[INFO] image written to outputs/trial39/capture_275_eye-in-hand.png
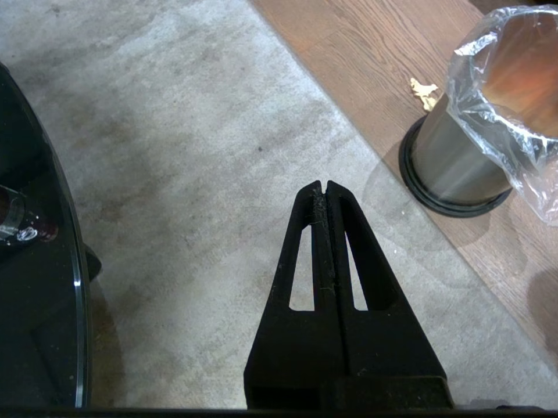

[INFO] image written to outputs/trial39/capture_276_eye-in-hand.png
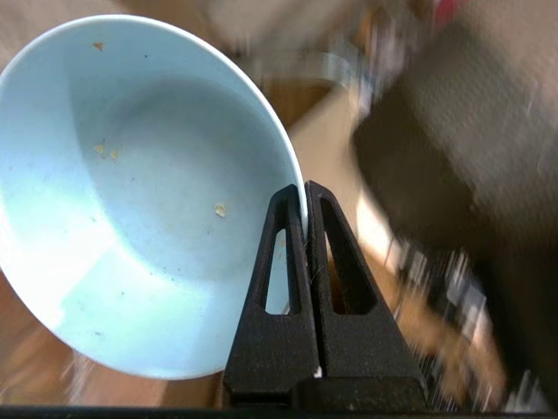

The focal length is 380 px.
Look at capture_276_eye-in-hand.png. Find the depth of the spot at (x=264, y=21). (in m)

1.500

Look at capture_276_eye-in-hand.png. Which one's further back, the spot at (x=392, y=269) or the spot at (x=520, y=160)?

spot at (x=392, y=269)

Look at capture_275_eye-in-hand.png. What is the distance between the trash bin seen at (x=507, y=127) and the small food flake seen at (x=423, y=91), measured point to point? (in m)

0.418

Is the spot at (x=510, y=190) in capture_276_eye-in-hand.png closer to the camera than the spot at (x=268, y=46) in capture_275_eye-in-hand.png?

yes

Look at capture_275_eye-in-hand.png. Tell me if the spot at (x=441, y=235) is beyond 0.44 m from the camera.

yes

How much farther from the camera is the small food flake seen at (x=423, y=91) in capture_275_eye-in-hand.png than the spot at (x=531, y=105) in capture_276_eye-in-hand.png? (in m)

0.361

